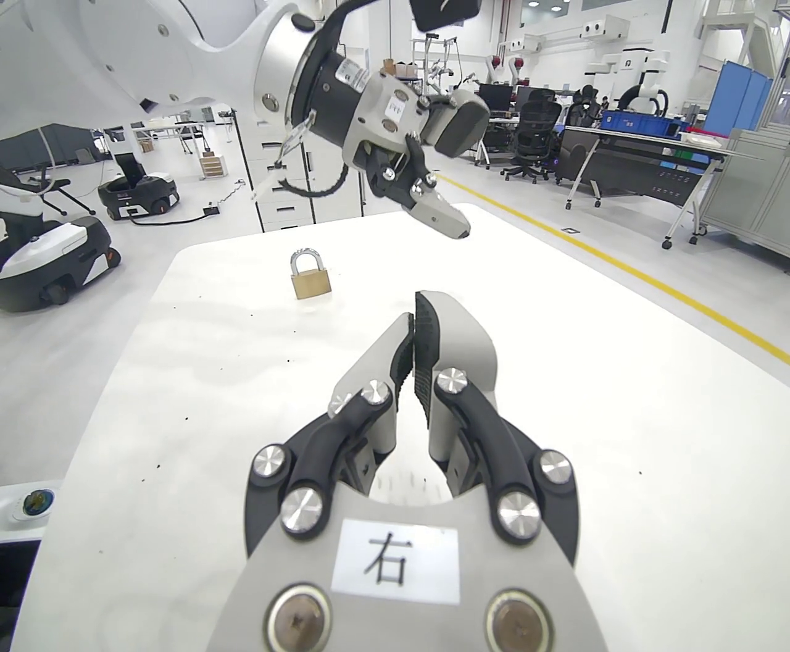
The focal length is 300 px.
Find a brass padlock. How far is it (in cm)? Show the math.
Position in the image: (313, 281)
Edge pixels: (291, 277), (325, 268)
Apparent span = √((325 - 291)² + (277 - 268)²) = 35 px
True span ≈ 4.3 cm
Distance from the camera = focal length · true span / apparent span = 300 · 4.3 / 35 = 36.9 cm
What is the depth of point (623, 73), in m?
3.05
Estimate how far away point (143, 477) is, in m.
0.20
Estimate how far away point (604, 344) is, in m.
0.28
